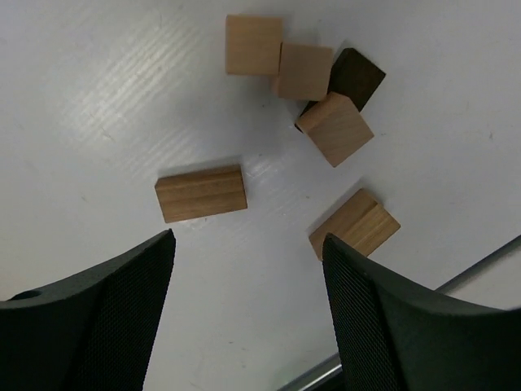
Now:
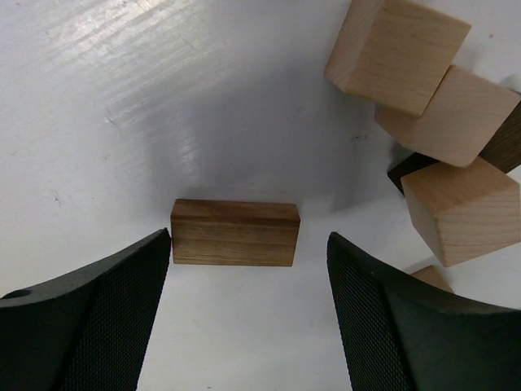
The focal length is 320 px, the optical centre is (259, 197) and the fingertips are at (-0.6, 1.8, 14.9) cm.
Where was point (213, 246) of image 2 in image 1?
[188, 203]
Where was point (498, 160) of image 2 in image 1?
[355, 94]
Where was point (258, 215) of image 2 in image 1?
[211, 172]
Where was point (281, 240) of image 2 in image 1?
[233, 188]
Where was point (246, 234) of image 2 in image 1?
[208, 189]
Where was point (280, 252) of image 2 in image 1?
[236, 198]
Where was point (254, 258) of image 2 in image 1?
[219, 206]
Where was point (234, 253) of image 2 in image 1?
[205, 205]
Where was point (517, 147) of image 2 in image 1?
[364, 81]
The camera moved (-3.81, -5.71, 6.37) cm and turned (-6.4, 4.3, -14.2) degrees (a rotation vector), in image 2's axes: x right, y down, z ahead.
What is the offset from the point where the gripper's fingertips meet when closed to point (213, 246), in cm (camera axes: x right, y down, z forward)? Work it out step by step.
In image 1: (188, 203)
Lens distortion: small
With the camera's turn undone = (188, 203) rotated by (6.4, -4.3, 14.2) degrees = (167, 146)
Shift in y = 146 − 246 = -100 px
Pixels from centre = 146 − 197 = -51 px
Depth = (focal length × move down − pixels from centre × move ahead) / shift = (320 × (-5.71) − (-51) × 6.37) / (-100) = (-1827.2 − (-324.87)) / (-100) = -1502.33 / (-100) = 15.0 cm
Right of the camera = (x − centre x) × depth / focal length = (213 − 259) × 15.0 / 320 = -2.2 cm
Down from the camera = (y − centre y) × depth / focal length = (246 − 197) × 15.0 / 320 = 2.3 cm
Offset = (right, down, depth) − fingertips = (-2.2, 2.3, 15.0) − (-0.6, 1.8, 14.9) = (-1.6, 0.5, 0.1) cm
Between the fingers? yes
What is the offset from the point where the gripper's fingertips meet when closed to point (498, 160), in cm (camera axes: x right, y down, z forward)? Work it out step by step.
In image 1: (355, 94)
Lens distortion: small
With the camera's turn undone = (355, 94) rotated by (6.4, -4.3, 14.2) degrees = (360, 81)
Shift in x = 360 − 498 = -138 px
Pixels from centre = 360 − 259 = 101 px
Depth = (focal length × move right − pixels from centre × move ahead) / shift = (320 × (-3.81) − 101 × 6.37) / (-138) = (-1219.2 − 643.37) / (-138) = -1862.57 / (-138) = 13.5 cm
Right of the camera ≈ 10.3 cm
Down from the camera ≈ -1.6 cm
Offset = (right, down, depth) − fingertips = (10.3, -1.6, 13.5) − (-0.6, 1.8, 14.9) = (10.9, -3.4, -1.4) cm
Between the fingers? no
